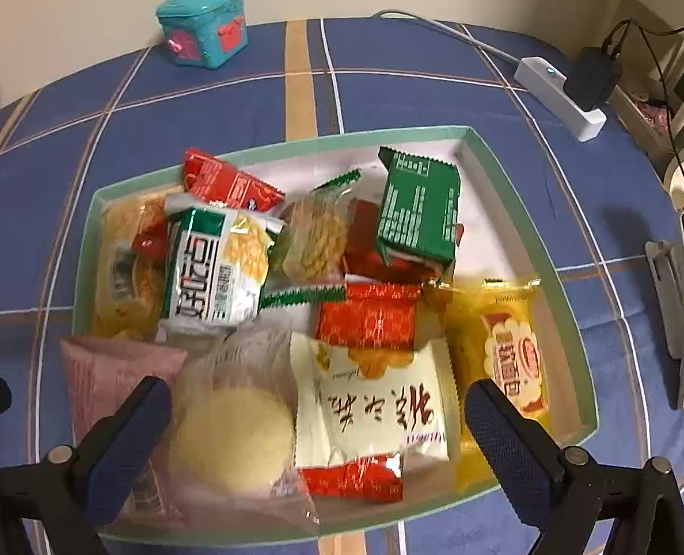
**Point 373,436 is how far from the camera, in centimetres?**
15.1 centimetres

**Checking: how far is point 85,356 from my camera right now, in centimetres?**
12.3 centimetres

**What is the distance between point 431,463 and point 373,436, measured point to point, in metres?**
0.051 metres

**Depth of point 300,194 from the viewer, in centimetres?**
24.3 centimetres

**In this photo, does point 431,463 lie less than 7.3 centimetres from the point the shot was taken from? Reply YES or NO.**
NO

